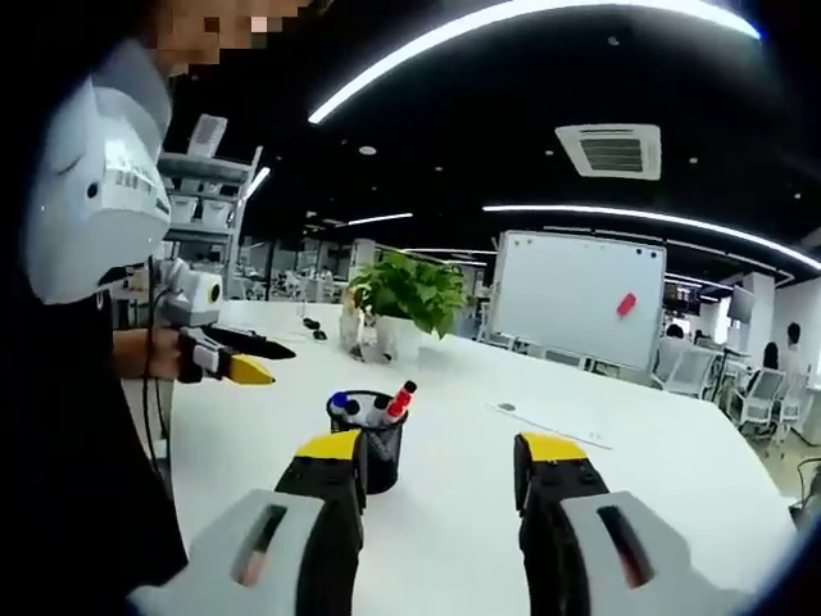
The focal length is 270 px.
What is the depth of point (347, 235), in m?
5.354
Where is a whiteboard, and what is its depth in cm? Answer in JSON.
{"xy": [559, 285], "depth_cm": 132.1}
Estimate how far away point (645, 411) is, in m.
0.547
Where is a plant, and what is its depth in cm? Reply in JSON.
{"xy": [403, 288], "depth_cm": 78.0}
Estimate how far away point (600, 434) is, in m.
0.437
